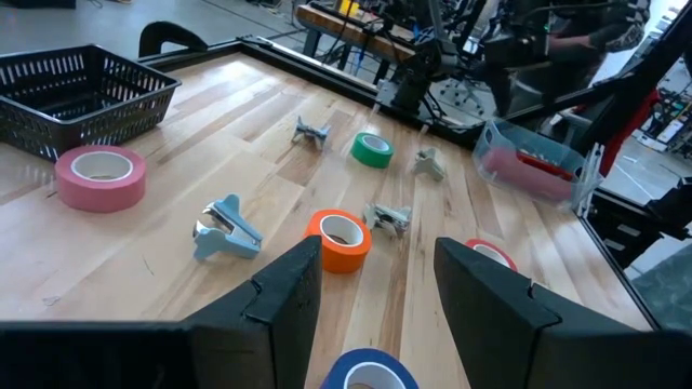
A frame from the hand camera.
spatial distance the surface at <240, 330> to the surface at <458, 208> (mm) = 489
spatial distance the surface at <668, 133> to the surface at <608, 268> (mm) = 4070
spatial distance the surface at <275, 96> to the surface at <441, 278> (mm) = 573
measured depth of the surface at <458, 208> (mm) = 509
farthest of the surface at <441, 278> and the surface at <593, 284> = surface at <593, 284>
